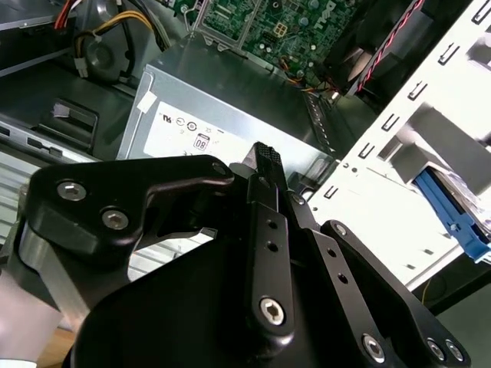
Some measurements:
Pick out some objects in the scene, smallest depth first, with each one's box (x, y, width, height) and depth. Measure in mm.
1. red black twisted cable: [358, 0, 66, 92]; 156 mm
2. yellow black cable: [74, 11, 79, 47]; 254 mm
3. green circuit board: [198, 0, 165, 85]; 294 mm

